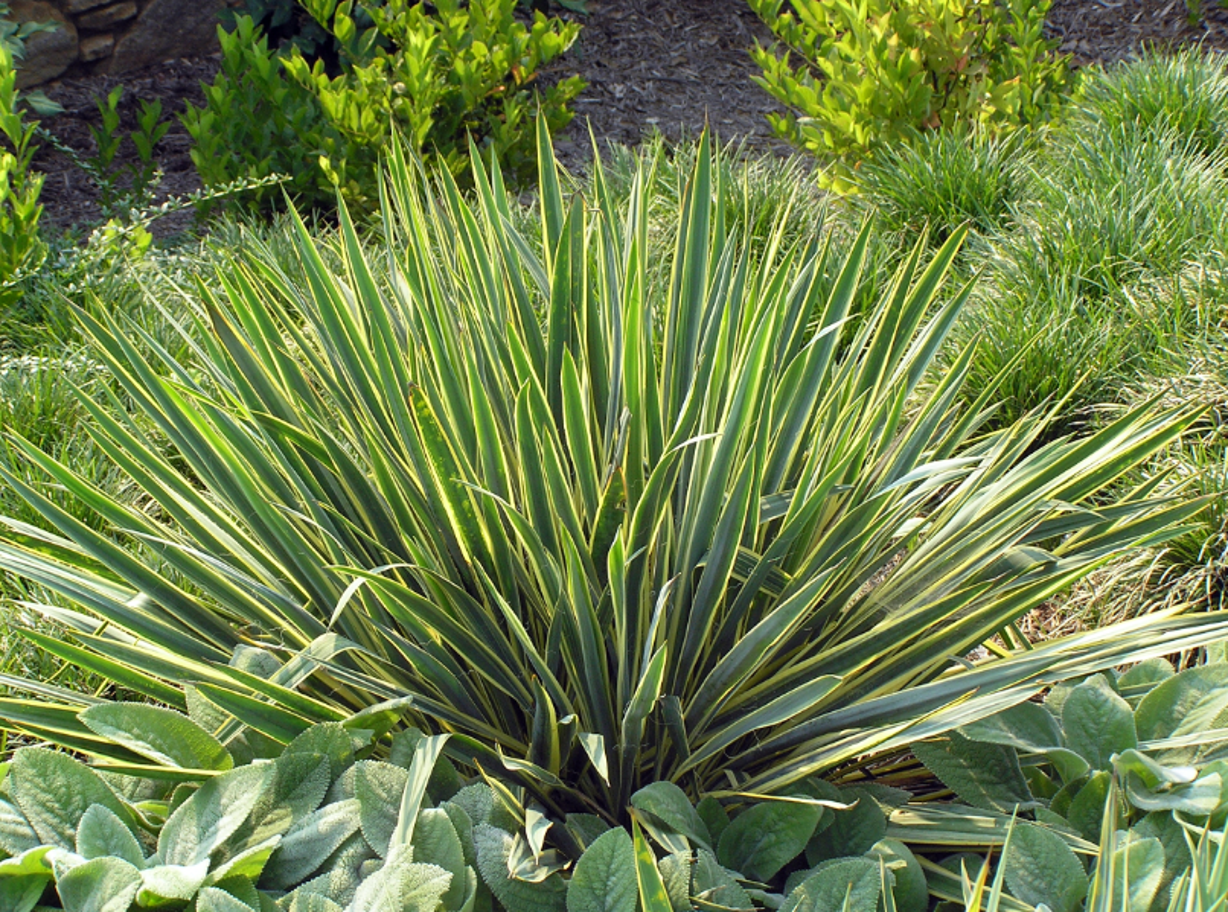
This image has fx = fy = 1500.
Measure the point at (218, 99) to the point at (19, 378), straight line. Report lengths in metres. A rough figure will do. 0.9
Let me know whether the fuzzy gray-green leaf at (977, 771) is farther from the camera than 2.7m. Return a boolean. false
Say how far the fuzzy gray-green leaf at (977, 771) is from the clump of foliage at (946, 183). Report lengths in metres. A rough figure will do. 1.3
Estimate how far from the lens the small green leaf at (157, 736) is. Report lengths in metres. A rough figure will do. 1.3
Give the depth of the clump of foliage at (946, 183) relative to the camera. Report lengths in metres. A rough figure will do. 2.5
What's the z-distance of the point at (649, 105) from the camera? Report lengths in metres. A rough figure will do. 3.4
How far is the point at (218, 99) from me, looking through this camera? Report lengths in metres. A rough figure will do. 2.8
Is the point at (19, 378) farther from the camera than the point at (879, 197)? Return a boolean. false
